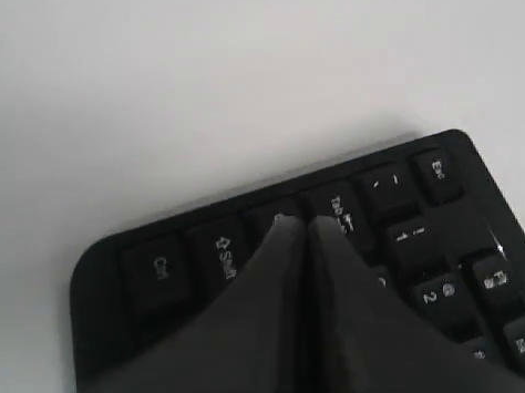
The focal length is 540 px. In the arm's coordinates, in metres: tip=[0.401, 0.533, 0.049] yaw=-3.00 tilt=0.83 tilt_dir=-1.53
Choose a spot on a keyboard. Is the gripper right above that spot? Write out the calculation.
Keyboard: at (432, 267)
Where the gripper would land: (279, 324)
Error right in the image ~ 0.045 m
Error up in the image ~ 0.016 m
Image right, in the arm's axes = (cos(yaw), sin(yaw)) = (cos(-3.00), sin(-3.00)) = (-0.990, -0.141)
Image up, in the arm's axes = (-sin(yaw), cos(yaw)) = (0.141, -0.990)
Move = error right * image right + error up * image up = 0.045 * (-0.990, -0.141) + 0.016 * (0.141, -0.990) = (-0.042, -0.022) m
New position = tip + move = (0.401, 0.533) + (-0.042, -0.022) = (0.359, 0.511) m
Length of the move = sqrt((-0.042)**2 + (-0.022)**2) = 0.047 m
Lined up (within 0.02 m)? 0.047 >= 0.02, so no
